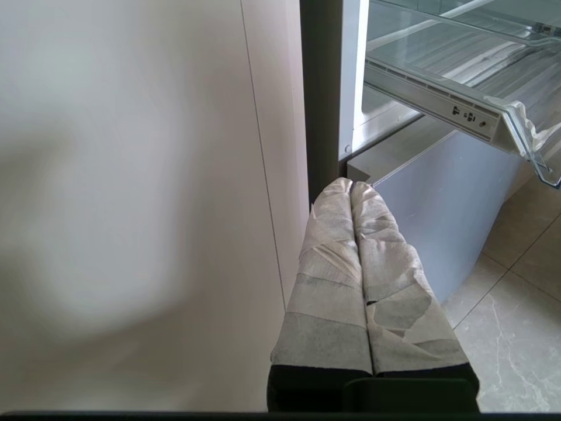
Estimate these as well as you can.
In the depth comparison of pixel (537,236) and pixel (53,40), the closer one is pixel (53,40).
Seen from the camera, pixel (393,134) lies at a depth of fifty-seven centimetres.
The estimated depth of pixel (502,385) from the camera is one hundred twelve centimetres.
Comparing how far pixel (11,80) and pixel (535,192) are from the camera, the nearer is pixel (11,80).
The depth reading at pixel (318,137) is fifty-three centimetres.
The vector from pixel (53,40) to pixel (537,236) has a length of one hundred sixty-seven centimetres.
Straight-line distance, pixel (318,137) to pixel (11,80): thirty-four centimetres.
